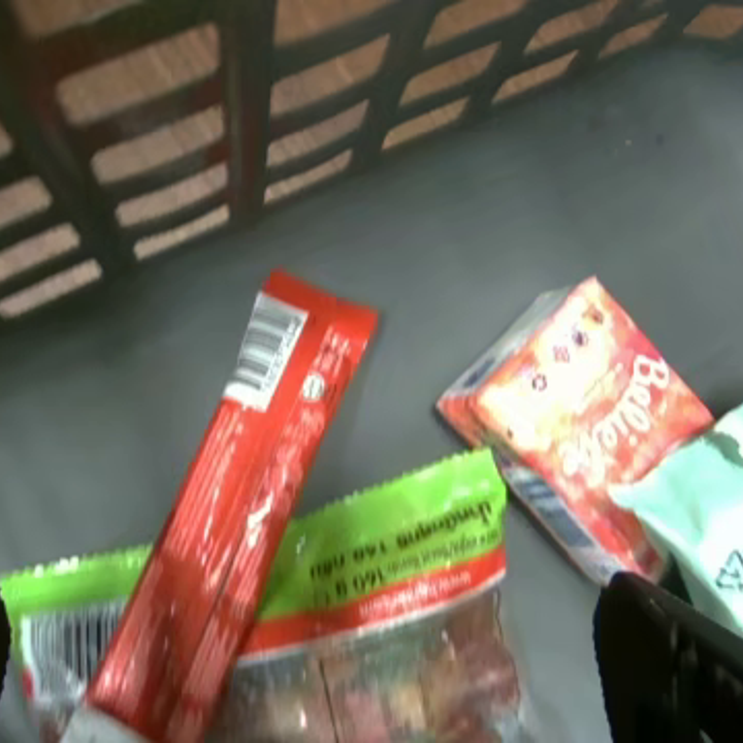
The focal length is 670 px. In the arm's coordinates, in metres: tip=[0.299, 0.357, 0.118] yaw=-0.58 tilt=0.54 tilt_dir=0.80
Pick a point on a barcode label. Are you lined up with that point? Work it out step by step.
Barcode label: at (277, 320)
Where the gripper would land: (267, 527)
Offset right in the picture ≈ 0.002 m
Offset up in the picture ≈ 0.053 m
Picture right, in the arm's axes = (cos(yaw), sin(yaw)) = (cos(-0.58), sin(-0.58)) = (0.836, -0.548)
Picture up, in the arm's axes = (-sin(yaw), cos(yaw)) = (0.548, 0.836)
Move = offset right × picture right + offset up × picture up = 0.002 × (0.836, -0.548) + 0.053 × (0.548, 0.836) = (0.031, 0.043) m
New position = tip + move = (0.299, 0.357) + (0.031, 0.043) = (0.330, 0.400) m
Length of the move = √(0.031² + 0.043²) = 0.053 m
Lined up (within 0.02 m)? 0.053 ≥ 0.02, so no
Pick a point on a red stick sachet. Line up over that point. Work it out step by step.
Red stick sachet: at (186, 622)
Where the gripper would land: (267, 527)
Offset right in the picture ≈ -0.019 m
Offset up in the picture ≈ -0.023 m
Picture right, in the arm's axes = (cos(yaw), sin(yaw)) = (cos(-0.58), sin(-0.58)) = (0.836, -0.548)
Picture up, in the arm's axes = (-sin(yaw), cos(yaw)) = (0.548, 0.836)
Move = offset right × picture right + offset up × picture up = -0.019 × (0.836, -0.548) + (-0.023) × (0.548, 0.836) = (-0.028, -0.009) m
New position = tip + move = (0.299, 0.357) + (-0.028, -0.009) = (0.271, 0.348) m
Length of the move = √((-0.028)² + (-0.009)²) = 0.029 m
Already lined up (within 0.02 m)? 0.029 ≥ 0.02, so no
